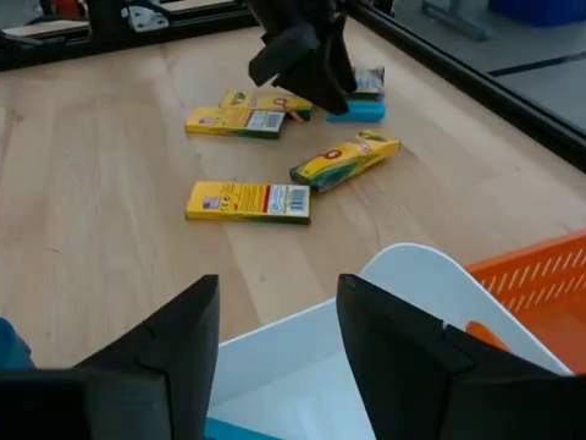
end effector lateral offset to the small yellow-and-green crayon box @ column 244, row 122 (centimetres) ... 0.6 to the left
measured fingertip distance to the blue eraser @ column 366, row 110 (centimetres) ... 33.5
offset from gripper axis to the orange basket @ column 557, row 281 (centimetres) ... 17.4 to the right, 5.6 down
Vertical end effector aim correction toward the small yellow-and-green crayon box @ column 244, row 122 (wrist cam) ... up
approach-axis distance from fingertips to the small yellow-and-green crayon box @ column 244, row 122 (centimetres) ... 30.9
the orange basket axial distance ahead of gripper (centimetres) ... 10.5
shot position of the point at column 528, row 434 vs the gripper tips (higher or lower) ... lower
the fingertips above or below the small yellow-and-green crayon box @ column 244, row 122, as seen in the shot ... below
